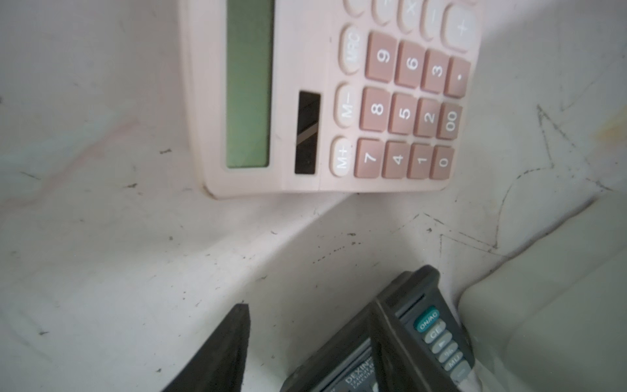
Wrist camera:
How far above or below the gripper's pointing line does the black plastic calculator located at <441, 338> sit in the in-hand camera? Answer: Offset is 0.049 metres down.
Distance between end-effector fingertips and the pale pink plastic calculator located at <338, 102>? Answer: 0.088 metres away.
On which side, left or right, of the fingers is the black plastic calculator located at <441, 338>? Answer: My answer: right.
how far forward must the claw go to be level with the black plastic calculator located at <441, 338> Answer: The black plastic calculator located at <441, 338> is 0.020 metres ahead.
